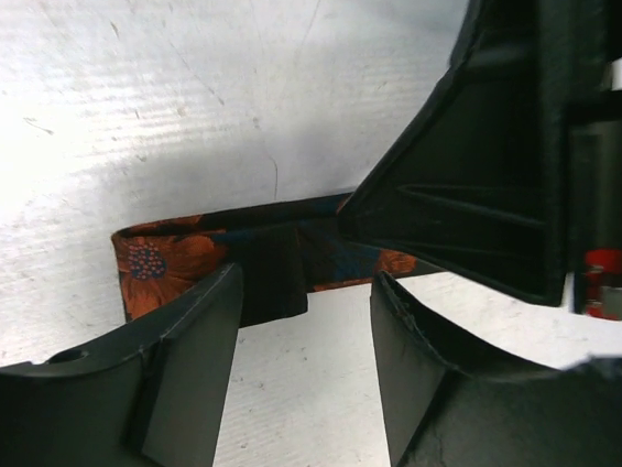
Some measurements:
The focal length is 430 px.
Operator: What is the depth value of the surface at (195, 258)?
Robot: around 5.9 in
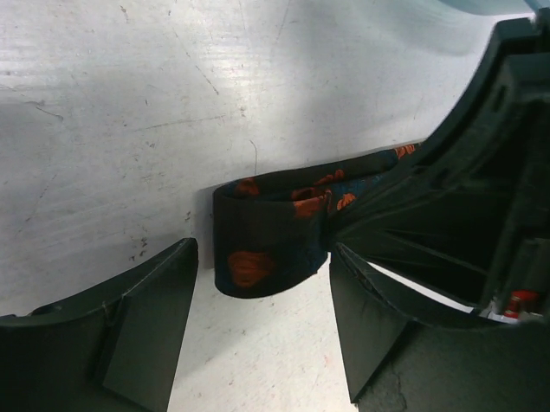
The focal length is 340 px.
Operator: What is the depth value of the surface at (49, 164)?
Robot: around 4.7 in
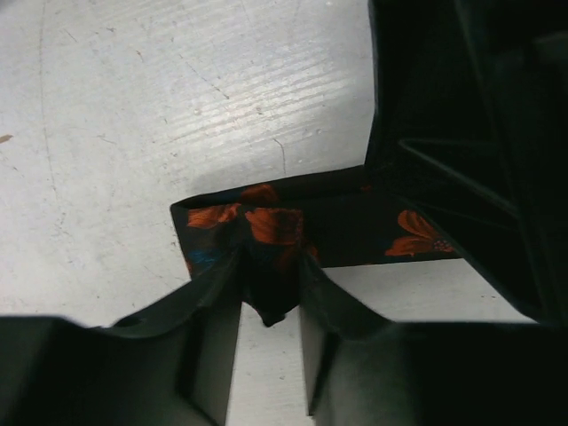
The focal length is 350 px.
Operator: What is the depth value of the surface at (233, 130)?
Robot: around 6.7 in
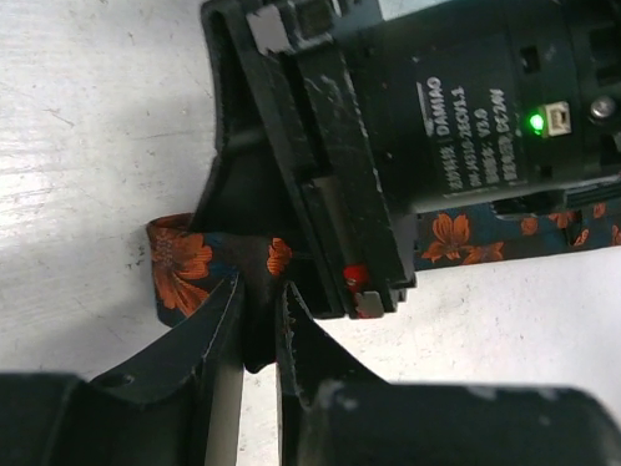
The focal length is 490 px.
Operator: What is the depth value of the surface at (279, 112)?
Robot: around 4.9 in
